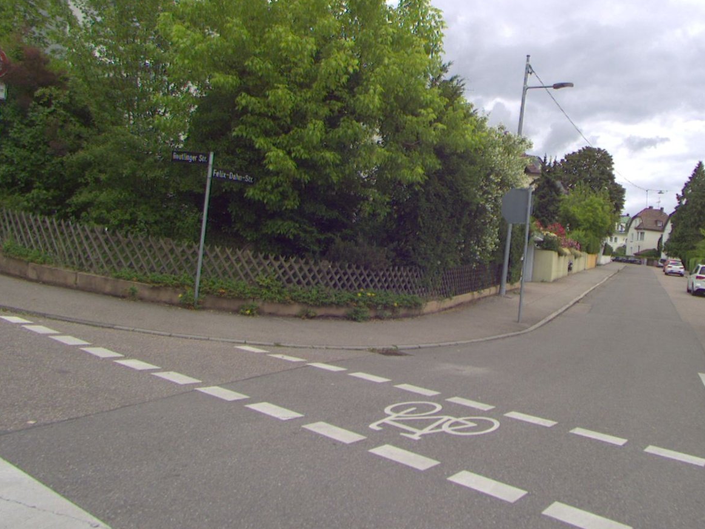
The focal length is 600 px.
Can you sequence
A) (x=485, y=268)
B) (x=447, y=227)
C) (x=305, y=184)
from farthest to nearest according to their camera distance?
(x=485, y=268) > (x=447, y=227) > (x=305, y=184)

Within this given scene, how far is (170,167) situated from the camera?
41.5 ft

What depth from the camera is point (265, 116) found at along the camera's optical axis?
11.5 metres

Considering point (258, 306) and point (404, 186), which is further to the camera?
point (404, 186)

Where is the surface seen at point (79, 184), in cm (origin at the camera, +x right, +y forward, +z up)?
(-548, 1307, 158)

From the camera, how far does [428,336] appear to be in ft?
37.0

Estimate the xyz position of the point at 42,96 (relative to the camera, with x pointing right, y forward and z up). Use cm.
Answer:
(-591, 1246, 312)

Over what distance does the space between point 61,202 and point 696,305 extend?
2259 centimetres

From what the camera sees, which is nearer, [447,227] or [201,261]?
[201,261]

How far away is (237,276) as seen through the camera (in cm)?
1207

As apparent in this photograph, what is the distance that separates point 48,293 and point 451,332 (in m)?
7.10

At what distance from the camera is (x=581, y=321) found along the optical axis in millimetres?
16262

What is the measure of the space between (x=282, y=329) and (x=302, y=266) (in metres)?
1.74

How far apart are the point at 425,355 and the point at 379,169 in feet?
13.5

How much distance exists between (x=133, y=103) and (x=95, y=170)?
2.25 metres

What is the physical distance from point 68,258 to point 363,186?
6.06 metres

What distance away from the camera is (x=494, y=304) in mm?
17545

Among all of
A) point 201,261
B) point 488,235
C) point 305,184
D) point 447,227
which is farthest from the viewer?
point 488,235

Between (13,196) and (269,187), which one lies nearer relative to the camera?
(269,187)

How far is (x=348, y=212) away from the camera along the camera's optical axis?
1276cm

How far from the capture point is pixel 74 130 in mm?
12066

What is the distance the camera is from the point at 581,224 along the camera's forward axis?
183ft

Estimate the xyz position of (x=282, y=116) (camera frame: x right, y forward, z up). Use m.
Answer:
(-1.22, 10.93, 2.55)
